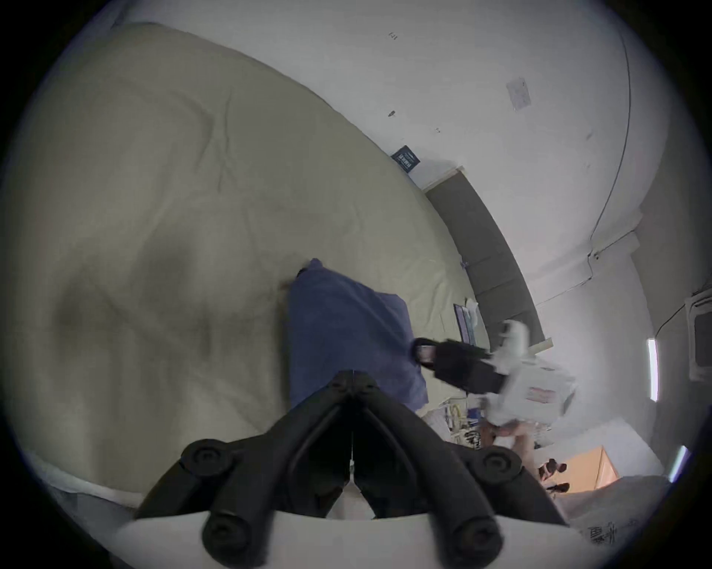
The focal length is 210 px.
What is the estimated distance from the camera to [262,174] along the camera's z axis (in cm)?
23.9

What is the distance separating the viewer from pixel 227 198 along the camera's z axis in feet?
0.614

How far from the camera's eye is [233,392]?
13.0cm

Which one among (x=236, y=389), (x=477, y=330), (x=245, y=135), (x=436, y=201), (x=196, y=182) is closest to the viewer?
(x=236, y=389)

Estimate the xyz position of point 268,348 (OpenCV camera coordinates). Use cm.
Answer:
(-7.8, 5.6, 17.0)

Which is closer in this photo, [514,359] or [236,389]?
[236,389]

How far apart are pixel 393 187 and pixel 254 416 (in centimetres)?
77.4

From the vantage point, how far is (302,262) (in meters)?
0.240

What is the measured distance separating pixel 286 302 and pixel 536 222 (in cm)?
275.3

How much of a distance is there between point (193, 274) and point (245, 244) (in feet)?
0.208

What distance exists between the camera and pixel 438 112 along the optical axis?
83.3cm

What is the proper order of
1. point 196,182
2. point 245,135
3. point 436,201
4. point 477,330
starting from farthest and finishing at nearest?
point 436,201
point 477,330
point 245,135
point 196,182

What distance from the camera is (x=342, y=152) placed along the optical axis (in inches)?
19.32

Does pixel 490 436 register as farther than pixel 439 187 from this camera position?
No

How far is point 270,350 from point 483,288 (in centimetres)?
102.0

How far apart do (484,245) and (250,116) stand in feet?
3.623

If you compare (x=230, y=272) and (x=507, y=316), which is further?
(x=507, y=316)

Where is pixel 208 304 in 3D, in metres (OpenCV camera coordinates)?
(-0.119, 0.015, 0.142)

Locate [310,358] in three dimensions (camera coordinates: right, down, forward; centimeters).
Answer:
(-4.0, 6.4, 17.2)

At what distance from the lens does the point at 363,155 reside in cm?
63.3

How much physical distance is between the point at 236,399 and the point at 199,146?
0.903ft

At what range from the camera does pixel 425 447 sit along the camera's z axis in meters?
0.051

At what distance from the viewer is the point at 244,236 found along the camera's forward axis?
0.624 feet
